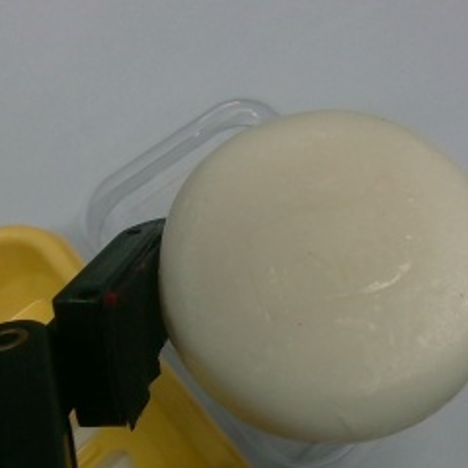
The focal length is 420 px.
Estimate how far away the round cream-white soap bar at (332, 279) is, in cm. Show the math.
Real size ≈ 6.0 cm
Endpoints: (332, 112), (332, 439)
Apparent size = 439 - 112 = 327 px
Depth = focal length × real size / apparent size = 420 × 6.0 / 327 = 7.7 cm
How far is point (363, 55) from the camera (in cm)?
22.1
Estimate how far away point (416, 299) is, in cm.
6.9
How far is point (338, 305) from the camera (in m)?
0.069
